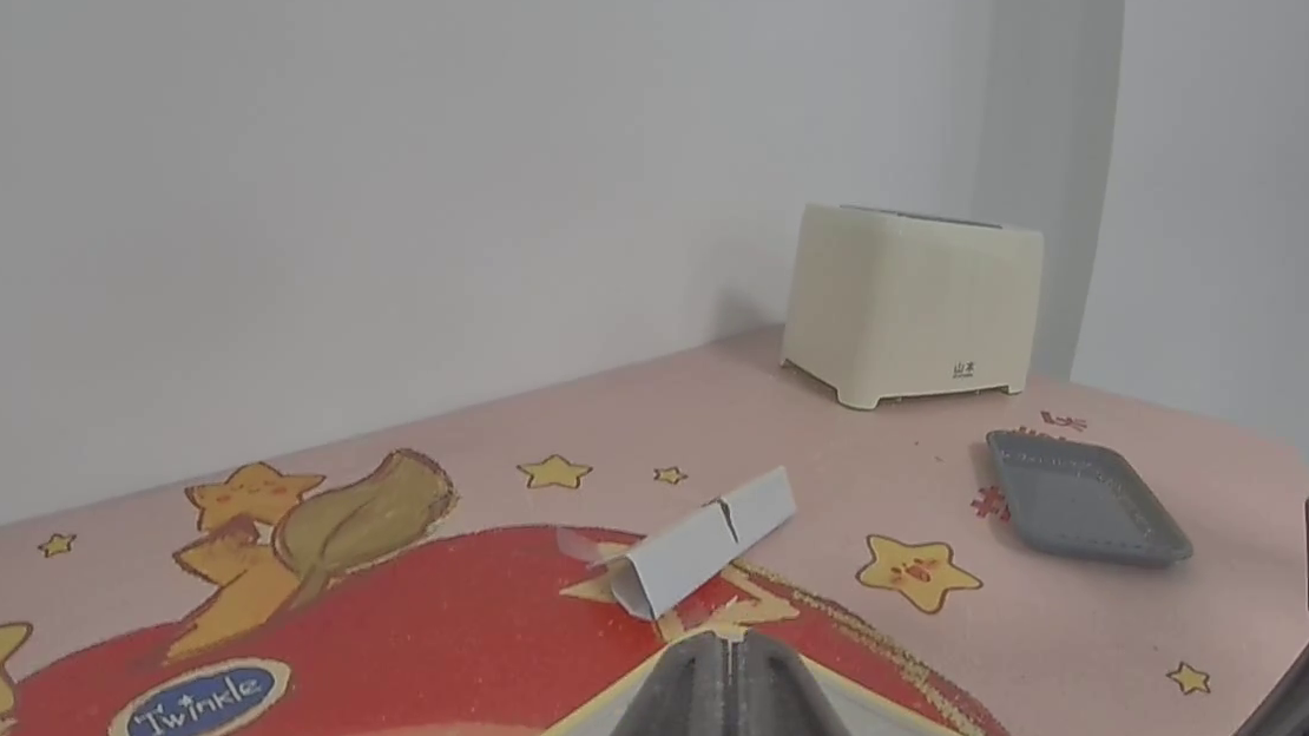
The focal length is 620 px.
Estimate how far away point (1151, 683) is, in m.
0.200
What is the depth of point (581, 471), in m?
0.351
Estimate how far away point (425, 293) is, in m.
0.374
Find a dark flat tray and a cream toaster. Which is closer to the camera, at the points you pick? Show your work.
Dark flat tray: at (1085, 531), depth ≈ 31.5 cm
Cream toaster: at (908, 303), depth ≈ 48.7 cm
Compare the depths: 31.5 < 48.7
Closer: dark flat tray
